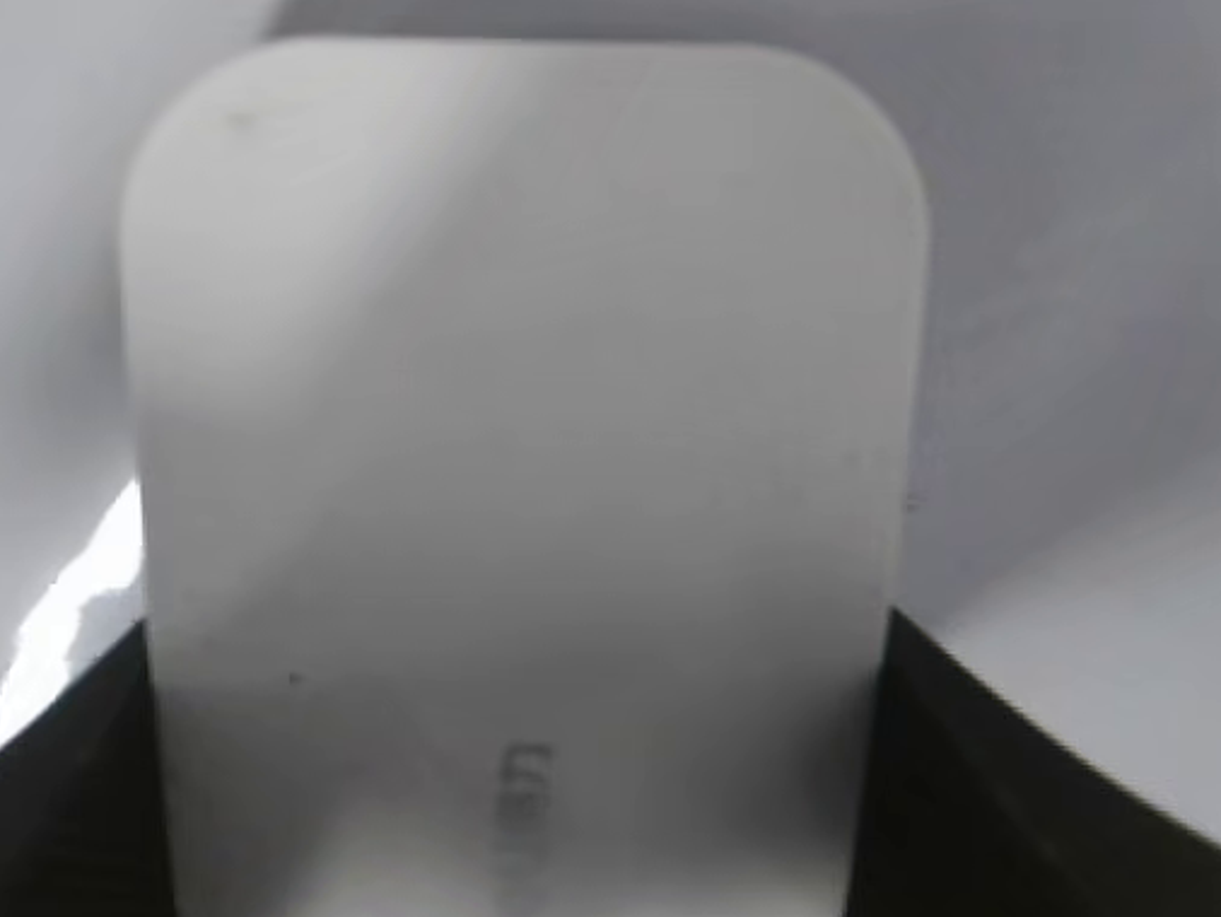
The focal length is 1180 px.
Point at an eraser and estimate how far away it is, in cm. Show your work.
Location: (522, 495)
Opposite edges: (145, 542), (898, 542)
Apparent size = 898 - 145 = 753 px
Actual size ≈ 6.4 cm
Distance from the camera = focal length · actual size / apparent size = 1180 · 6.4 / 753 = 10.0 cm
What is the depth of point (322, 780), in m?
0.10
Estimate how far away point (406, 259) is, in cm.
9.4
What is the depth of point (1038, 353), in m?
0.13
